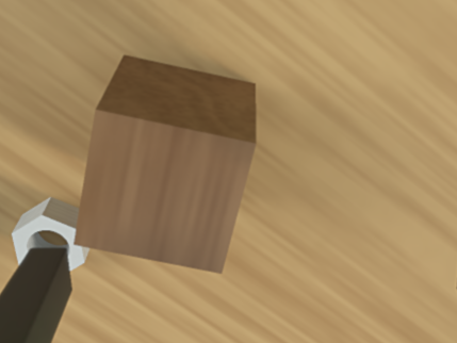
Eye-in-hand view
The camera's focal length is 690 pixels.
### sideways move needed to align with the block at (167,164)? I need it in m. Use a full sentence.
Laterally, the block at (167,164) lies away from the gripper tips by 0.022 m to the left.

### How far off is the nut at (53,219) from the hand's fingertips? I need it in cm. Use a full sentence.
Measured from the fingertips, the nut at (53,219) is 7.1 cm away.

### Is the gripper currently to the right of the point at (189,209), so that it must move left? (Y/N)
Y.

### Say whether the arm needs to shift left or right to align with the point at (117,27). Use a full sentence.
To line up with the point at (117,27), the gripper must shift left.

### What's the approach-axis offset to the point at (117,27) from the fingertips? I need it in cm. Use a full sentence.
In the gripper's forward direction, the gap from the tips to the point at (117,27) measures 4.7 cm.

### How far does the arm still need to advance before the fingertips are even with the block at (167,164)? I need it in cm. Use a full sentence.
For the fingertips to be even with the block at (167,164), the arm must advance 1.1 cm.

